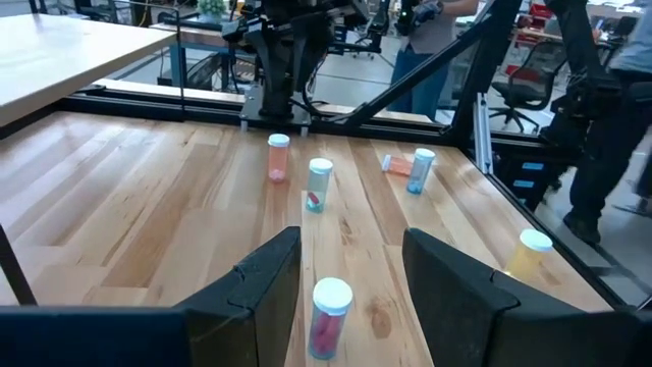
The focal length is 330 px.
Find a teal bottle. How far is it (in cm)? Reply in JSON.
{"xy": [318, 184], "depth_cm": 38.5}
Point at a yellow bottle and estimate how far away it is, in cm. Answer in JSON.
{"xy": [530, 253], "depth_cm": 31.3}
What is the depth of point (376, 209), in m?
0.428
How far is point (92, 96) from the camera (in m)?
0.571
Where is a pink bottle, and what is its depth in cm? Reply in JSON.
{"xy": [277, 157], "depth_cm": 43.2}
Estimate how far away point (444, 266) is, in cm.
7.8
